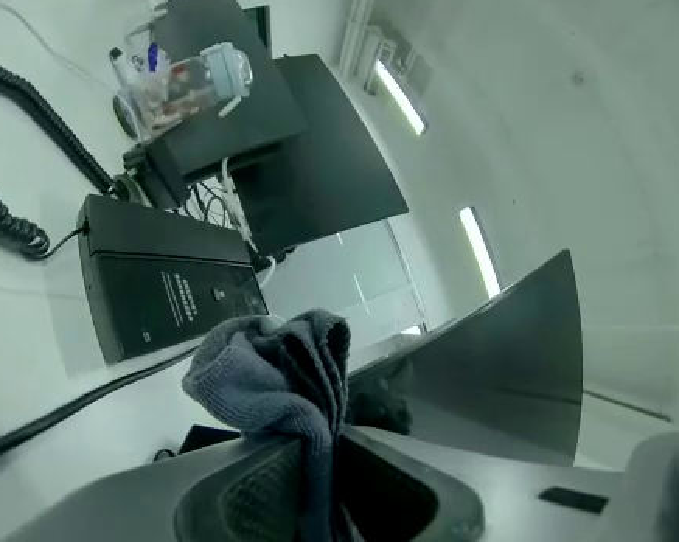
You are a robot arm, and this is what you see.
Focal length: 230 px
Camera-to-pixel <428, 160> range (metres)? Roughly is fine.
Somewhere near 3.1 metres.
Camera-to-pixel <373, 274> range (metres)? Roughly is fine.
Somewhere near 2.8 metres.
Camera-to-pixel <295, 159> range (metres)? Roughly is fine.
Somewhere near 0.5 metres.
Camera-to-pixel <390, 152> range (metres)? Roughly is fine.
Somewhere near 3.1 metres.
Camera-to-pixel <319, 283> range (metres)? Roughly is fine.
Somewhere near 2.6 metres.
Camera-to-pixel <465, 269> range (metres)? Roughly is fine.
Somewhere near 3.0 metres.
